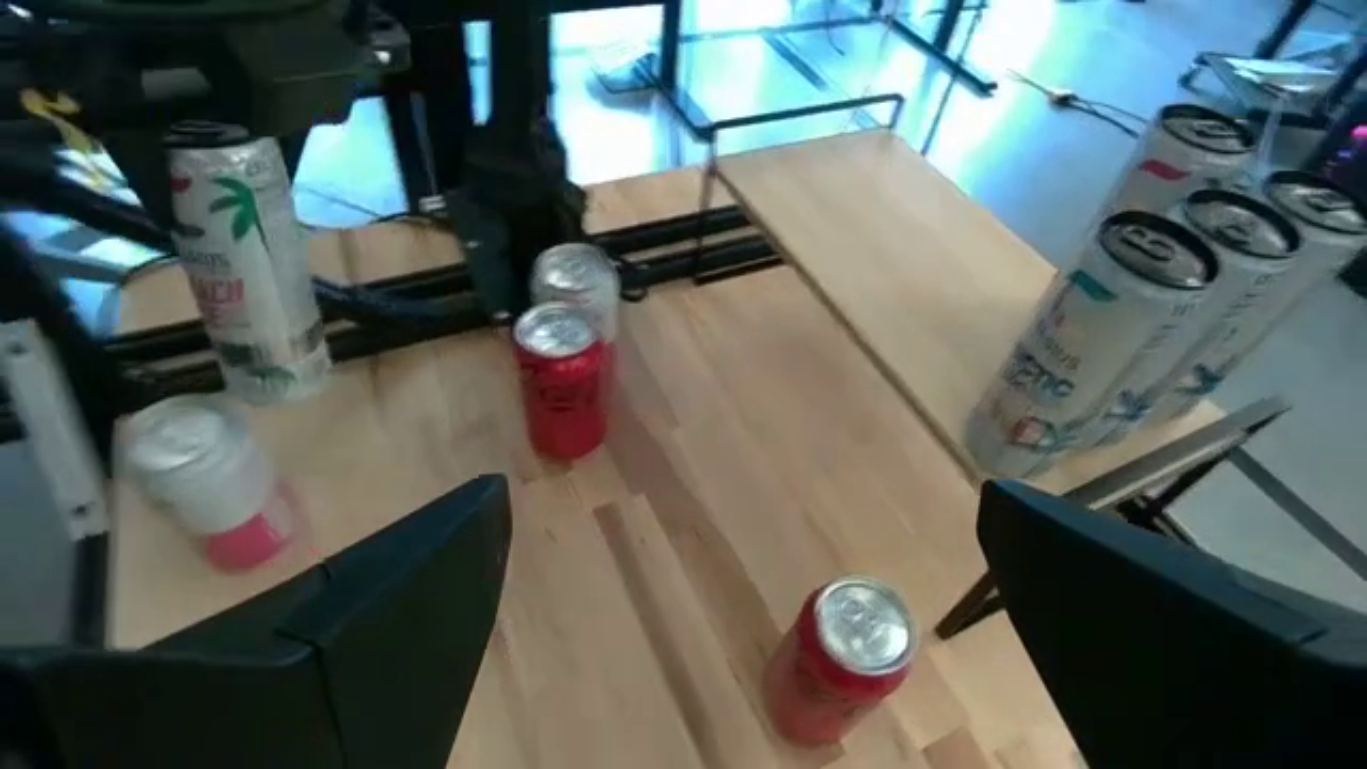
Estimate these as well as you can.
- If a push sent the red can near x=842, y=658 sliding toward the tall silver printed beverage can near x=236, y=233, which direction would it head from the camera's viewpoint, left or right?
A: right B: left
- B: left
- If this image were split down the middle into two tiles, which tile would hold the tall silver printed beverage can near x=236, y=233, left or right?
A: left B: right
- A: left
